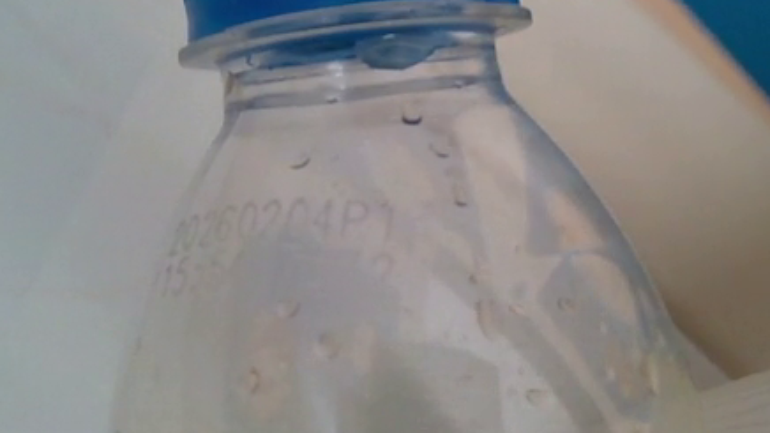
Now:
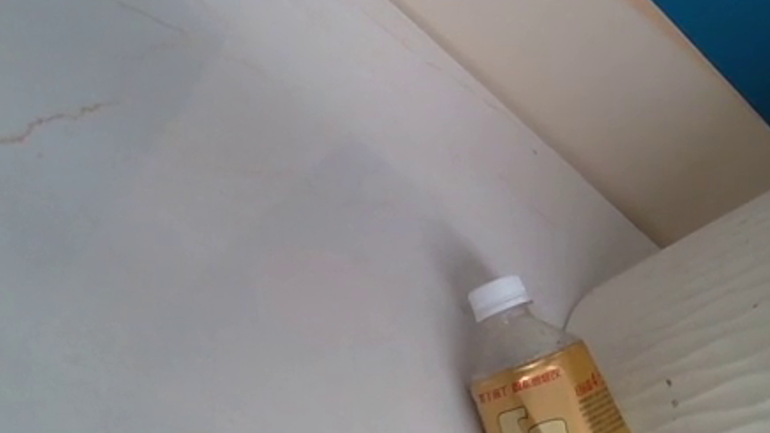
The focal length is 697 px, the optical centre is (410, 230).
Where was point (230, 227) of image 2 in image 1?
[8, 389]
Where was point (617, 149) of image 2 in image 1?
[651, 228]
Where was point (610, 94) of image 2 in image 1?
[643, 159]
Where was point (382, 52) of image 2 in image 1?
hidden
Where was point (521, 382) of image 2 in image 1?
out of view
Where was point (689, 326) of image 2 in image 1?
out of view
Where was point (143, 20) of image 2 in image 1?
out of view
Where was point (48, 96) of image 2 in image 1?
out of view
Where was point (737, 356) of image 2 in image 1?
out of view
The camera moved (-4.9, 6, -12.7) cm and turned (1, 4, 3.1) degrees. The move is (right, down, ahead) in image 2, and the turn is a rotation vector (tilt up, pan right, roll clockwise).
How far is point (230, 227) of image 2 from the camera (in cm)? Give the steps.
In image 1: (8, 389)
Lens distortion: small
With the camera's turn undone = (8, 389) rotated by (-1, -4, -3.1) degrees = (-52, 433)
Disparity in x = -52 - 230 = -282 px
Pixels from centre = -52 - 410 = -462 px
Depth = (focal length * move right - pixels from centre * move ahead) / disparity = (697 * (-4.9) - (-462) * (-12.7)) / (-282) = (-3415.3 - 5867.4) / (-282) = -9282.7 / (-282) = 32.9 cm
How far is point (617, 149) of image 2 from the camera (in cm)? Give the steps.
In image 1: (651, 228)
Lens distortion: small
With the camera's turn undone = (651, 228) rotated by (-1, -4, -3.1) degrees = (598, 229)
Disparity in y = 229 - 149 = 80 px
Pixels from centre = 229 - 230 = -1 px
Depth = (focal length * move down - pixels from centre * move ahead) / disparity = (697 * 6 - (-1) * (-12.7)) / 80 = (4182 - 12.7) / 80 = 4169.3 / 80 = 52.1 cm
